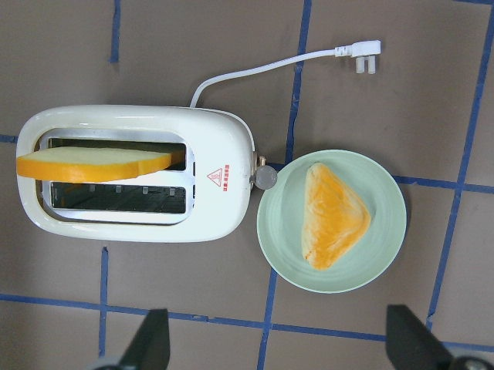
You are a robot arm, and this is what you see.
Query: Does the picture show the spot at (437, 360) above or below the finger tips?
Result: Below.
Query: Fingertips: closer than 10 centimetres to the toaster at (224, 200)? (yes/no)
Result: No.
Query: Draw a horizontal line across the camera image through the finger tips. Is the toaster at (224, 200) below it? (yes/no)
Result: No.
